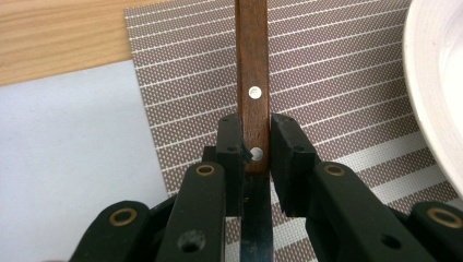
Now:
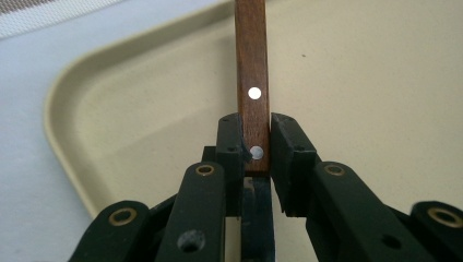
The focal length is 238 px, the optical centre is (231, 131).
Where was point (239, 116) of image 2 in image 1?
on the gripper
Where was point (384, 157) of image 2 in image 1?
out of view
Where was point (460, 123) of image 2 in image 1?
out of view
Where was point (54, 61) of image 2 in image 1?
out of view
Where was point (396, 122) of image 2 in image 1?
out of view
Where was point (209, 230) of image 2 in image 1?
on the gripper
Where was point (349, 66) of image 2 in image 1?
out of view
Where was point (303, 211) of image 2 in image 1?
on the gripper
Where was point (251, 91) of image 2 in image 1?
moved
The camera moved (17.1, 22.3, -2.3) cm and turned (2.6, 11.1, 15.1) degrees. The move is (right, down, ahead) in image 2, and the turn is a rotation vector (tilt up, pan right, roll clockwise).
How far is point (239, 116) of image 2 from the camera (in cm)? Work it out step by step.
Same point in image 1: it moves with the camera, so can't triangulate
Depth: about 9.8 cm
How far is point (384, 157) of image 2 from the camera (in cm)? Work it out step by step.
Same point in image 1: out of view, so can't triangulate
Depth: about 14.7 cm
